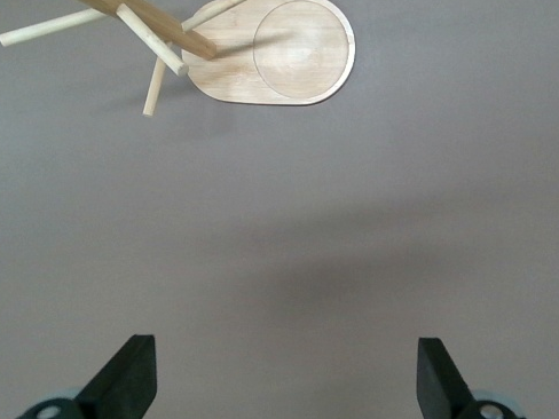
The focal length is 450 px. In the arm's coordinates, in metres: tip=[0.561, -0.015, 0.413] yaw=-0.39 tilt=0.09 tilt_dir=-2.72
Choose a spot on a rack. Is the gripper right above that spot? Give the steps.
Rack: at (278, 48)
Where the gripper would land: (328, 176)
Gap right in the image ≈ -0.059 m
Gap up in the image ≈ 0.162 m
Image right, in the arm's axes = (cos(yaw), sin(yaw)) = (cos(-0.39), sin(-0.39)) = (0.925, -0.380)
Image up, in the arm's axes = (-sin(yaw), cos(yaw)) = (0.380, 0.925)
Move = gap right * image right + gap up * image up = -0.059 * (0.925, -0.380) + 0.162 * (0.380, 0.925) = (0.007, 0.172) m
Goal = tip + move = (0.561, -0.015) + (0.007, 0.172) = (0.568, 0.157) m
Length of the move = sqrt(0.007^2 + 0.172^2) = 0.172 m
Lined up (within 0.02 m)? 0.172 >= 0.02, so no
